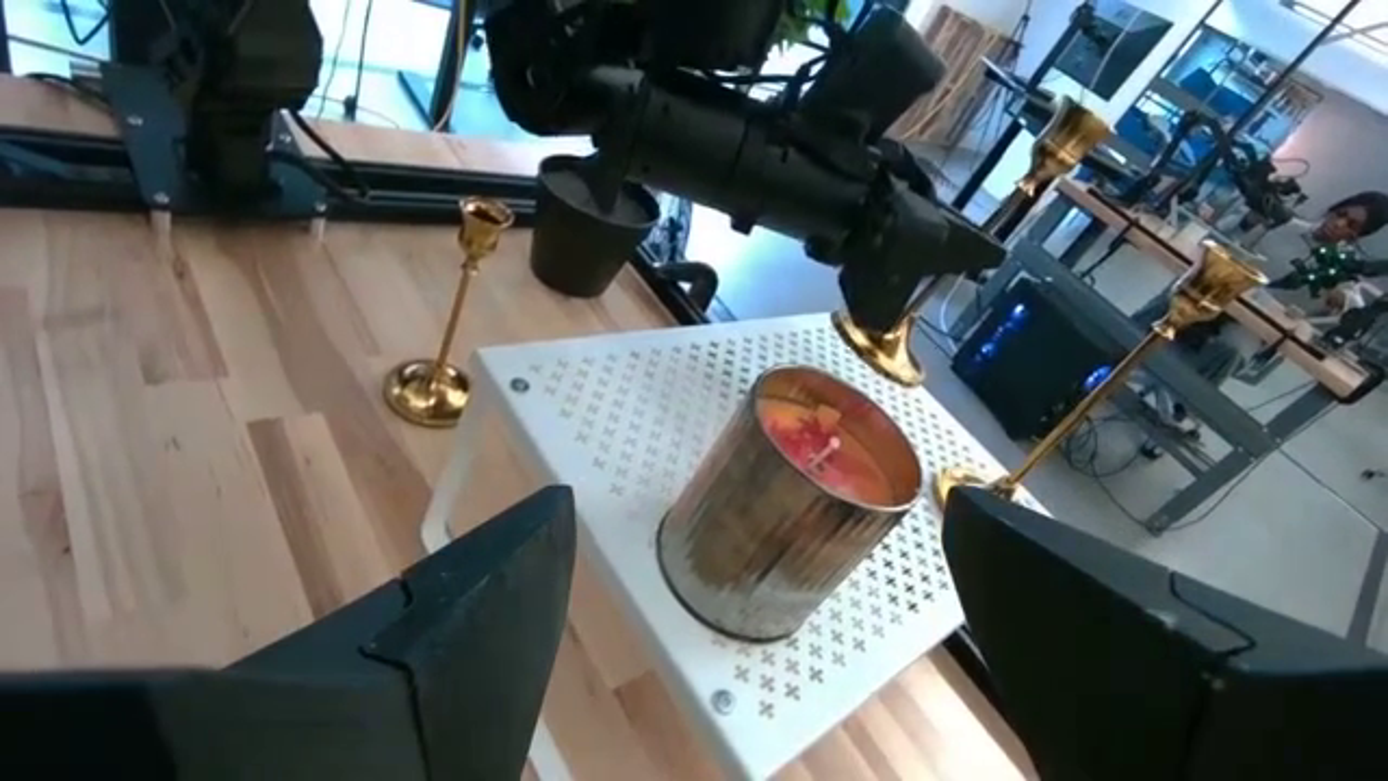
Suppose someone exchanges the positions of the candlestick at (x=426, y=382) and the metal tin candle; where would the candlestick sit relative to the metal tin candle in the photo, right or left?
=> Right
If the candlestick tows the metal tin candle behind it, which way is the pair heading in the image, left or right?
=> Left
